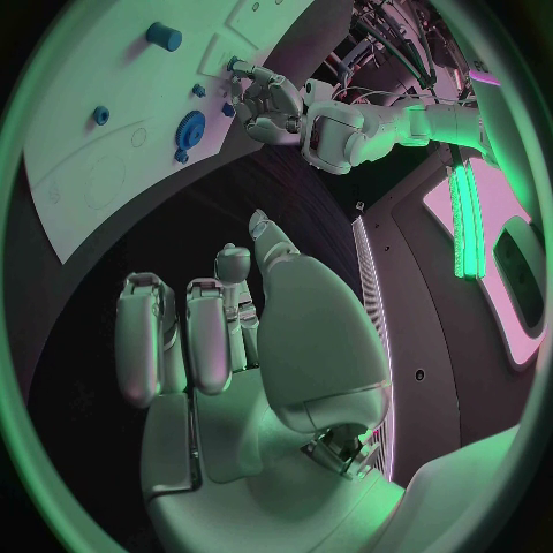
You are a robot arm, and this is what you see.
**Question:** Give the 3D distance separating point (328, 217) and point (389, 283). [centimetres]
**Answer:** Best guess: 110.6 centimetres.

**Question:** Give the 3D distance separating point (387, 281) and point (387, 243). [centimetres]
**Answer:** Best guess: 54.7 centimetres.

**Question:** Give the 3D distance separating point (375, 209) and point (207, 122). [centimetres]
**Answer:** Best guess: 305.7 centimetres.

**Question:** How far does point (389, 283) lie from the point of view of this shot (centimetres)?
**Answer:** Approximately 150.5 centimetres.

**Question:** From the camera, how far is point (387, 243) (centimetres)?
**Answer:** Its depth is about 180.4 centimetres.

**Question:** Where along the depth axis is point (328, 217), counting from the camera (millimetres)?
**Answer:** Its depth is about 2095 millimetres.

